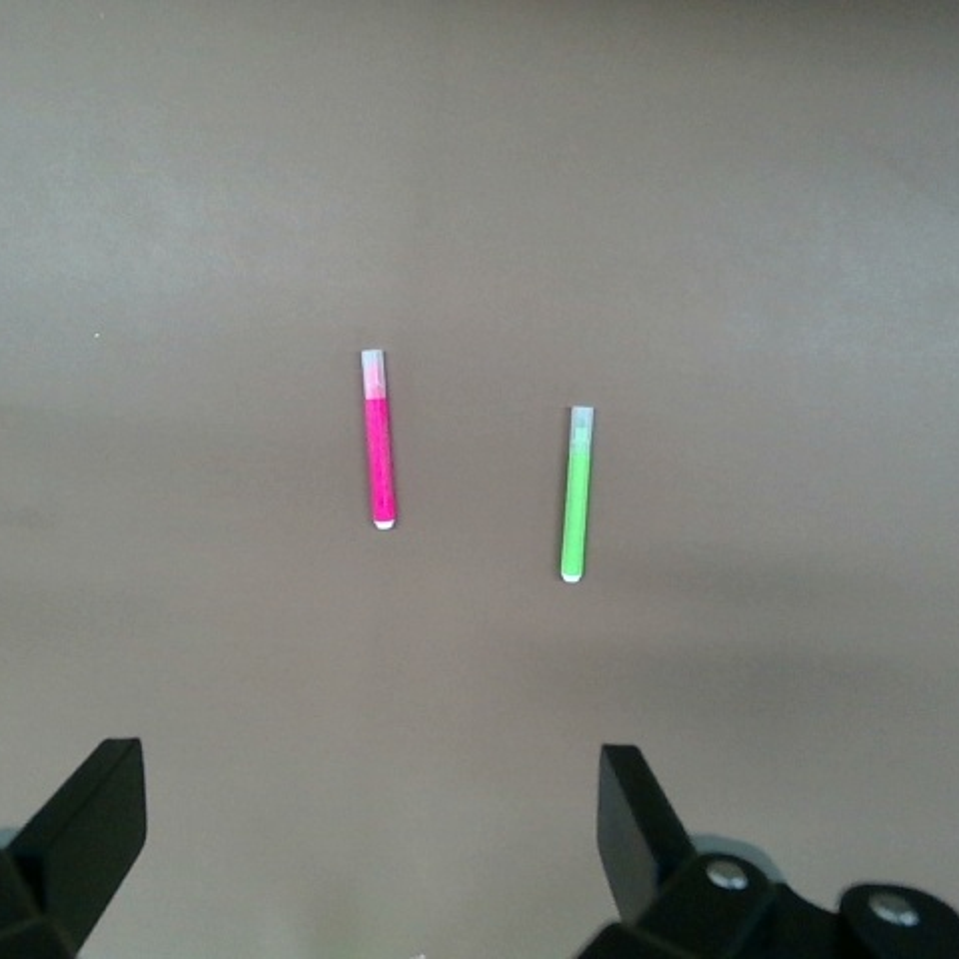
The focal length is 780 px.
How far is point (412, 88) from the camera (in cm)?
53.5
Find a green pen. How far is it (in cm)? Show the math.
Position in the image: (582, 414)
Endpoints: (571, 582), (583, 407)
Size in the image = √((583 - 571)² + (582 - 407)²) = 175 px
Physical size ≈ 13.1 cm
Depth = focal length × physical size / size in the image = 780 × 13.1 / 175 = 58.4 cm
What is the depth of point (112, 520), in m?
0.589
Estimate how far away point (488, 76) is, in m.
0.533
